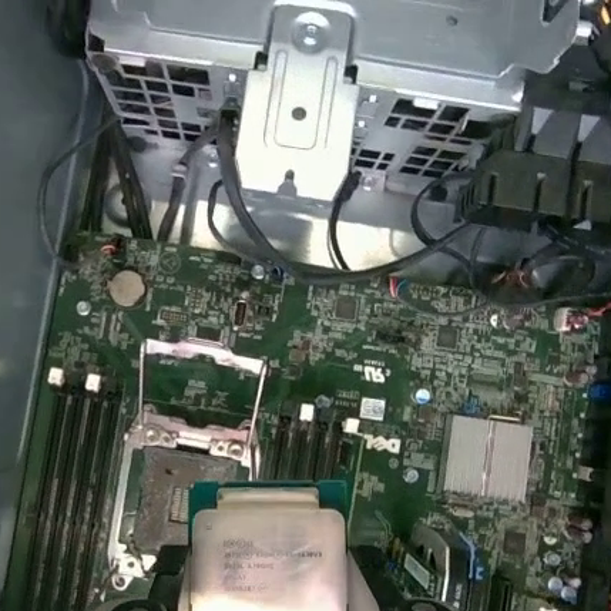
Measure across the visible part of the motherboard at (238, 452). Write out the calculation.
Real size ≈ 30.7 cm
Endpoints: (33, 421), (583, 506)
Size in the image = √((583 - 33)² + (506 - 421)²) = 557 px
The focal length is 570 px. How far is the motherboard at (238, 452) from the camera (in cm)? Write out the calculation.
Distance = focal length · real size / size in the image = 570 · 30.7 / 557 = 31.4 cm
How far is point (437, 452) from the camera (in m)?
0.311
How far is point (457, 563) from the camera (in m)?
0.242
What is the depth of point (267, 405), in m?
0.314
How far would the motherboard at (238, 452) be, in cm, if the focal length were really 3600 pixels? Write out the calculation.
Distance = focal length · real size / size in the image = 3600 · 30.7 / 557 = 198.4 cm
